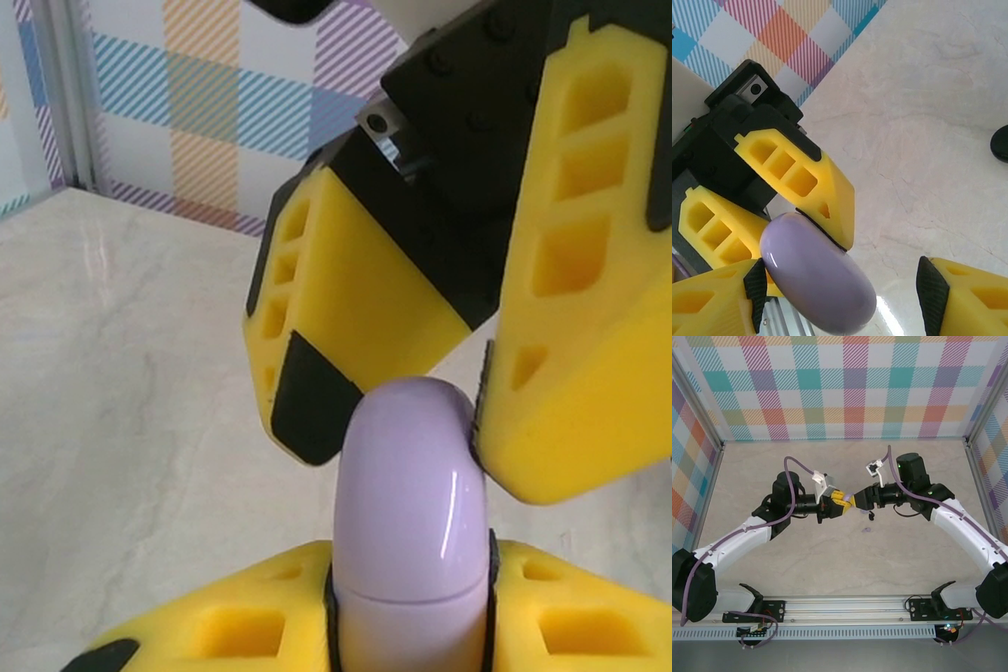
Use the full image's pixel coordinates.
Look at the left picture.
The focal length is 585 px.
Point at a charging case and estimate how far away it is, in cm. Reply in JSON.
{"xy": [409, 519], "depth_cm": 6.6}
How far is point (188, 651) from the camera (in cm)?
6.0
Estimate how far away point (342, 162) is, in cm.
13.0
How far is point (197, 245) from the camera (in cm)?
64.8
